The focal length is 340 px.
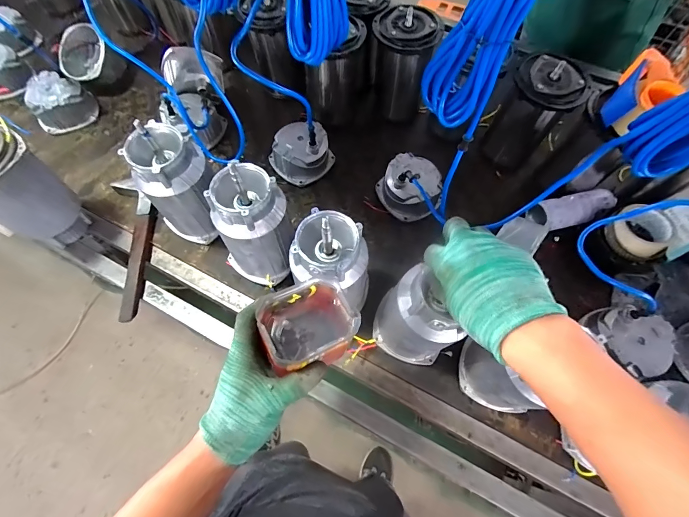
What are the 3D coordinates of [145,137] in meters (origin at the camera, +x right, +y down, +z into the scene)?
(-0.297, -0.181, 0.509)

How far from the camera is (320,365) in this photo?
339 mm

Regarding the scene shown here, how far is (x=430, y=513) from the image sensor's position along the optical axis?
1195 mm

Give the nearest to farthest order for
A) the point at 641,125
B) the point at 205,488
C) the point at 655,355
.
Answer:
the point at 205,488 < the point at 641,125 < the point at 655,355

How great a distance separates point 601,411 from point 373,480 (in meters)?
0.322

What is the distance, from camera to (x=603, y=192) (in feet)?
2.377

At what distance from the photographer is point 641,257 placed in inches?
25.05

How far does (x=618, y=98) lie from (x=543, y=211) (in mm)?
220

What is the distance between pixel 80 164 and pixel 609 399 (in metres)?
1.029

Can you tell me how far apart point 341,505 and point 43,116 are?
1.005 meters

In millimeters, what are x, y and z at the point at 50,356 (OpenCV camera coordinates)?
(-1254, 418, 1454)

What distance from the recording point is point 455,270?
0.327 m

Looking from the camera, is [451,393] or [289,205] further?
[289,205]

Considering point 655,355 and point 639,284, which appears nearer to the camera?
point 655,355

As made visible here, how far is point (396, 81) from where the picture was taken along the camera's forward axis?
0.793 metres

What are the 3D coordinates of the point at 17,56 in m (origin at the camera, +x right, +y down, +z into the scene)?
(-0.833, -0.514, 0.868)

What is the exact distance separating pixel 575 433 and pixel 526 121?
68.7 cm

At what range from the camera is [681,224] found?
653mm

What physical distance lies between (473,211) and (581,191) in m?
0.232

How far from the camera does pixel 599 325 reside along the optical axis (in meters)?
0.607

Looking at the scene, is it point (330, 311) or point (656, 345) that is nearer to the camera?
point (330, 311)

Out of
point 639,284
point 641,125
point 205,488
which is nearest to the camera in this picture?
point 205,488

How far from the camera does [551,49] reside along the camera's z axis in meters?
1.090
